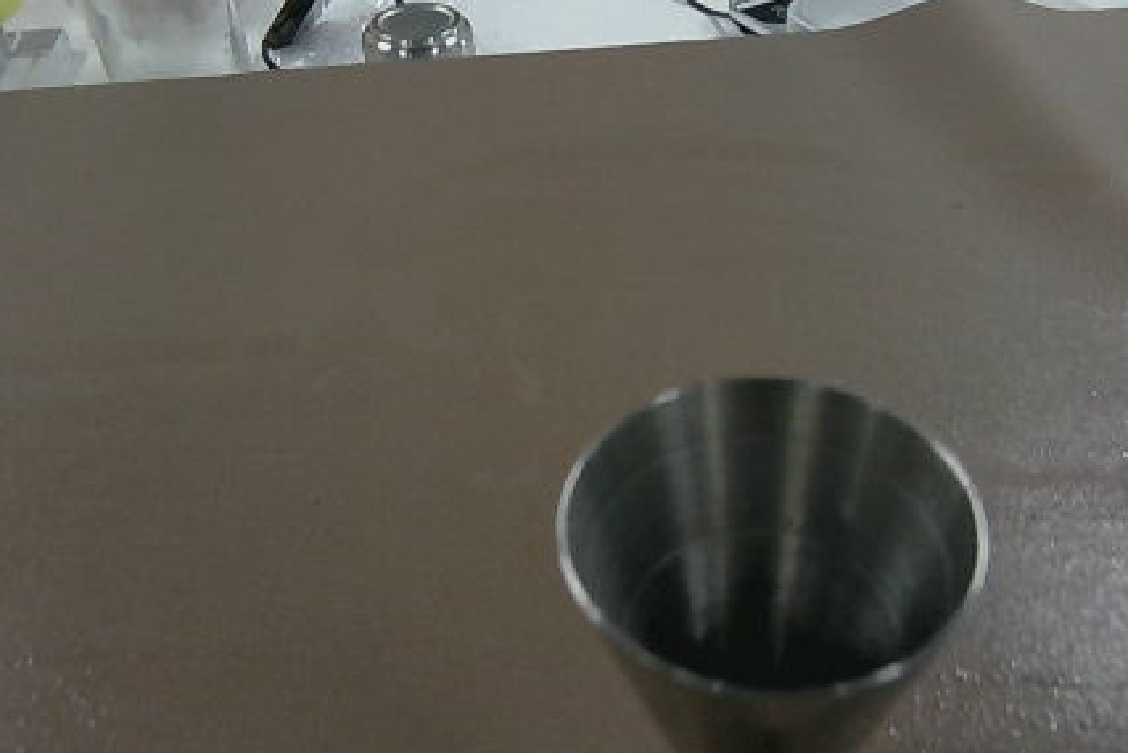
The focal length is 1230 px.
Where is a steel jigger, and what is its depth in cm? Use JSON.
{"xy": [770, 548], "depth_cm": 16.4}
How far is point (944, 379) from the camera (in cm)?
32.7
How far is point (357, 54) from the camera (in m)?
0.71
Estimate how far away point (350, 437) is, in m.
0.31
